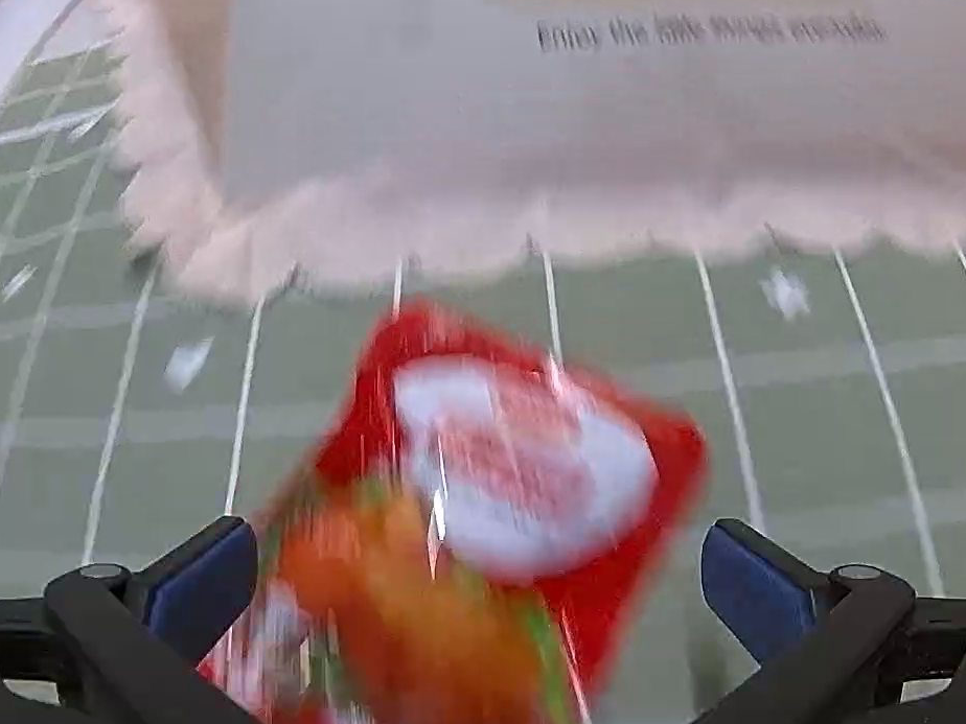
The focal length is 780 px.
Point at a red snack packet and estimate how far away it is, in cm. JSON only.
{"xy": [463, 545], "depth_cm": 16.6}
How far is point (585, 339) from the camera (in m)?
0.216
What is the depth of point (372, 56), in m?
0.237
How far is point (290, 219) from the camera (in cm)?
25.5
